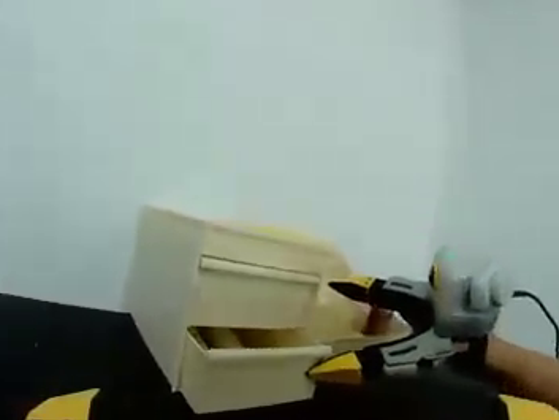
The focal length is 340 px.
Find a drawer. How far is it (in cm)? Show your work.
Pixel: (239, 295)
Edge pixels: (249, 327), (259, 264)
Span in pixels = sqrt((259 - 249)^2 + (327 - 264)^2) = 64 px
True span ≈ 5.8 cm
Distance from the camera = focal length * true span / span in pixels = 340 * 5.8 / 64 = 30.8 cm
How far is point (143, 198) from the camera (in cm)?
41.0
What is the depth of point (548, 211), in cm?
63.7
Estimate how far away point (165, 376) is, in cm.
27.6
